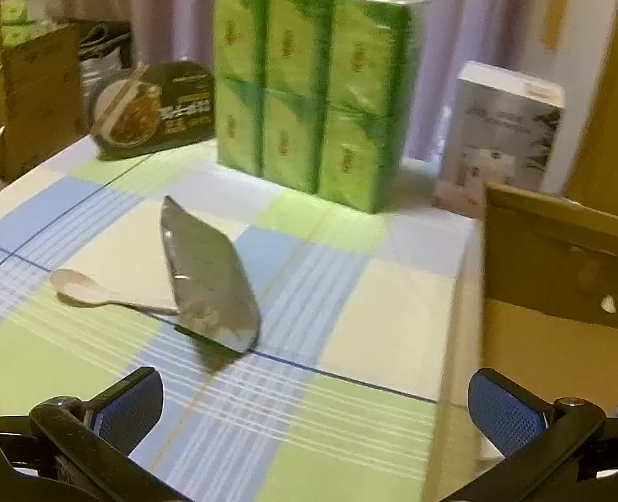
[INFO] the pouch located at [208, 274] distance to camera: 401 millimeters
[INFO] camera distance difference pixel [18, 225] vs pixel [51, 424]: 446 millimeters
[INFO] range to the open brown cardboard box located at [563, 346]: 432 millimeters
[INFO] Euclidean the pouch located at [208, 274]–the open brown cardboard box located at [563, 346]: 346 millimeters
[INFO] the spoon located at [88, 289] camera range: 446 millimeters
